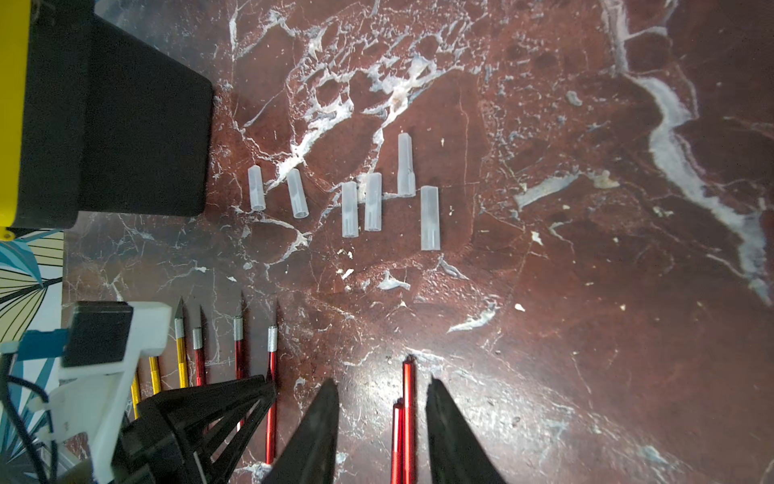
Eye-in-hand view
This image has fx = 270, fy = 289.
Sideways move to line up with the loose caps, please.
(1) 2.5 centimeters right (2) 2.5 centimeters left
(2) 2.5 centimeters left
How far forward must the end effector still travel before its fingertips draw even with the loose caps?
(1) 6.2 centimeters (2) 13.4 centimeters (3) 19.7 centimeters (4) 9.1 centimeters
(2) 13.4 centimeters
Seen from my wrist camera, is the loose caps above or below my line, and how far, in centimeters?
1.2 centimeters up
